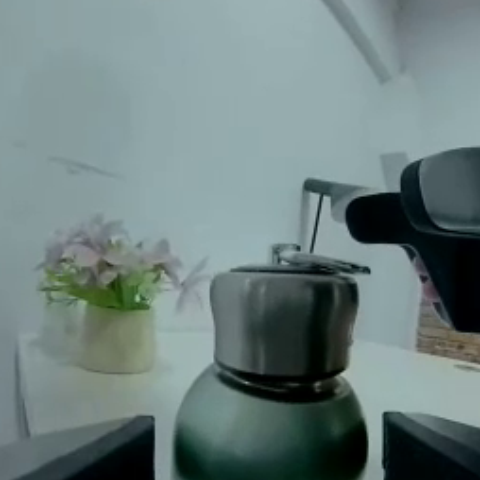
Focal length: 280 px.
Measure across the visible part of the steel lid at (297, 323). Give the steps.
Physical size ≈ 4.2 cm
Opposite edges: (214, 323), (354, 323)
Size in pixels = 354 − 214 = 140 px
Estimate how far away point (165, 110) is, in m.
0.523
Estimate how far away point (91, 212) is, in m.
0.440
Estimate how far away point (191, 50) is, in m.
0.547
